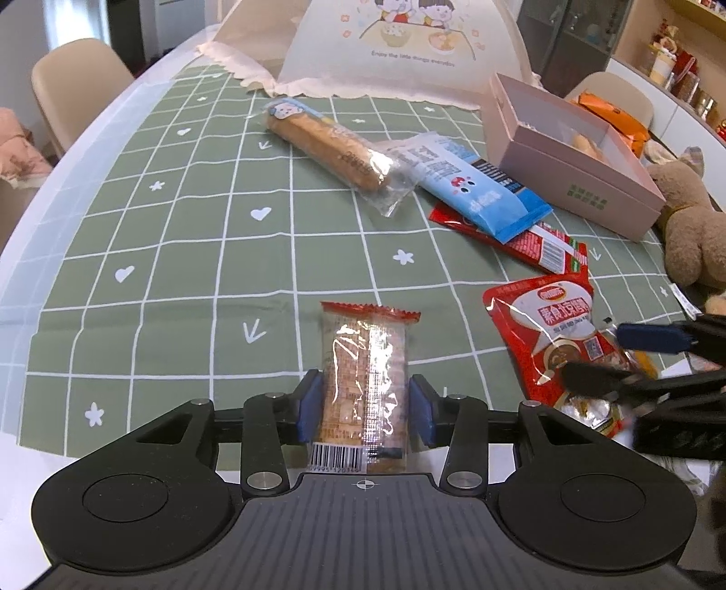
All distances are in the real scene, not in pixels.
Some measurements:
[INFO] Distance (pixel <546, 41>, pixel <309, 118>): 73 inches.
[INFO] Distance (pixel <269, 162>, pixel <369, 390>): 9 inches.
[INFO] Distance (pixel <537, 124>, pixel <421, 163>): 11 inches.
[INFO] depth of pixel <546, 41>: 48 inches.
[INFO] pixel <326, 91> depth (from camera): 15 inches.
